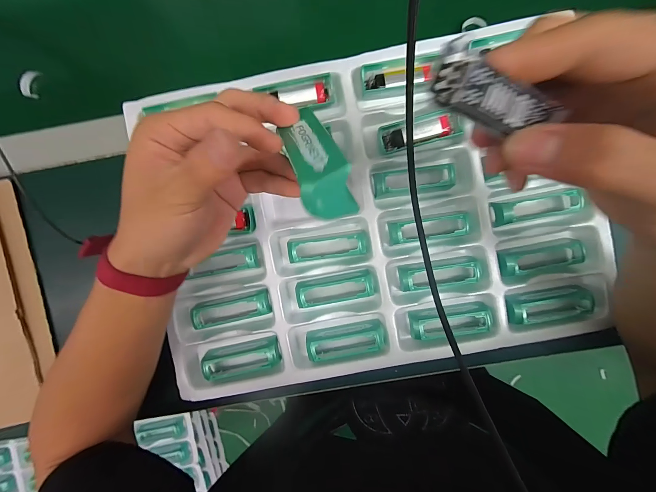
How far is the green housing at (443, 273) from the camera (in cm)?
29.9
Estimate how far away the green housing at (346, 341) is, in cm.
30.7
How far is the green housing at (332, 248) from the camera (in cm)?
30.2
